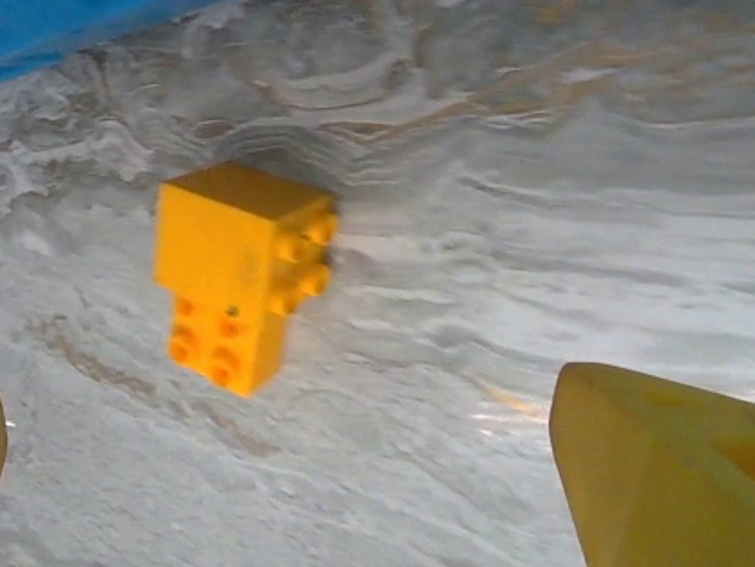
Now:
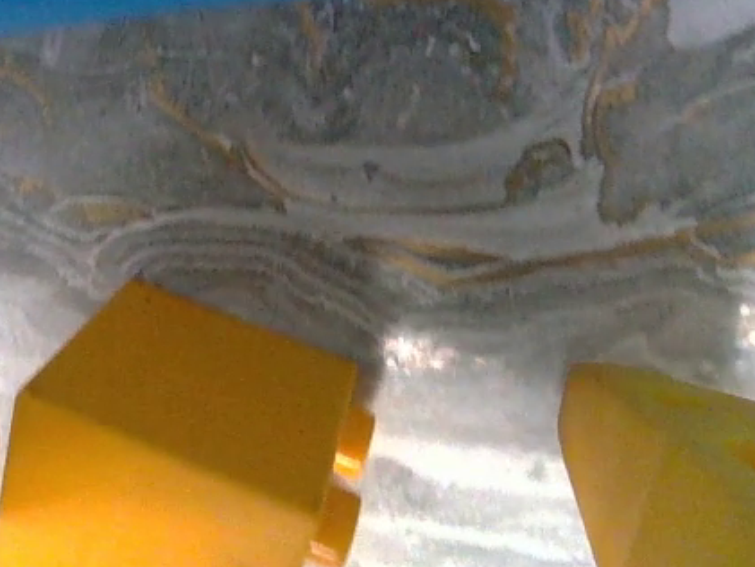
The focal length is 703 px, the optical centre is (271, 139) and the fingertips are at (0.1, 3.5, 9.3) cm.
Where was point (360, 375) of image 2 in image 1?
[332, 199]
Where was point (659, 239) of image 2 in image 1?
[456, 104]
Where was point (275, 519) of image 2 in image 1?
[257, 223]
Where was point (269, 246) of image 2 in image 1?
[286, 135]
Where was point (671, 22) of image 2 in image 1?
out of view
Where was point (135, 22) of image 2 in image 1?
[220, 31]
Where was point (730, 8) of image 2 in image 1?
out of view
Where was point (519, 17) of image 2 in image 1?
[376, 3]
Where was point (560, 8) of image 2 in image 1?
out of view
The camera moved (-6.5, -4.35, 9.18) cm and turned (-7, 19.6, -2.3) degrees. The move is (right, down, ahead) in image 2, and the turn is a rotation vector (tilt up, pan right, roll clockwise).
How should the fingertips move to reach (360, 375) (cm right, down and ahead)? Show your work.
Match in image 1: (332, 199)
Lens distortion: small
With the camera's turn undone = (332, 199) rotated by (7, -19.6, 2.3) degrees = (86, 110)
Shift in x = 86 − 360 = -274 px
Pixels from centre = 86 − 271 = -185 px
Depth = (focal length × move right − pixels from centre × move ahead) / shift = (703 × (-6.5) − (-185) × 9.18) / (-274) = (-4569.5 − (-1698.3)) / (-274) = -2871.2 / (-274) = 10.5 cm
Right of the camera = (x − centre x) × depth / focal length = (360 − 271) × 10.5 / 703 = 1.3 cm
Down from the camera = (y − centre y) × depth / focal length = (375 − 139) × 10.5 / 703 = 3.5 cm
Offset = (right, down, depth) − fingertips = (1.3, 3.5, 10.5) − (0.1, 3.5, 9.3) = (1.2, 0.0, 1.2) cm
Between the fingers? maybe
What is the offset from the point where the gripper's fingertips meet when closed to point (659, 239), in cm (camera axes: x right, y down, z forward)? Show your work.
Match in image 1: (456, 104)
Lens distortion: small
With the camera's turn undone = (456, 104) rotated by (7, -19.6, 2.3) degrees = (215, 21)
Shift in x = 215 − 659 = -444 px
Pixels from centre = 215 − 271 = -56 px
Depth = (focal length × move right − pixels from centre × move ahead) / shift = (703 × (-6.5) − (-56) × 9.18) / (-444) = (-4569.5 − (-514.08)) / (-444) = -4055.42 / (-444) = 9.1 cm
Right of the camera = (x − centre x) × depth / focal length = (659 − 271) × 9.1 / 703 = 5.0 cm
Down from the camera = (y − centre y) × depth / focal length = (239 − 139) × 9.1 / 703 = 1.3 cm
Offset = (right, down, depth) − fingertips = (5.0, 1.3, 9.1) − (0.1, 3.5, 9.3) = (4.9, -2.2, -0.2) cm
Between the fingers? no
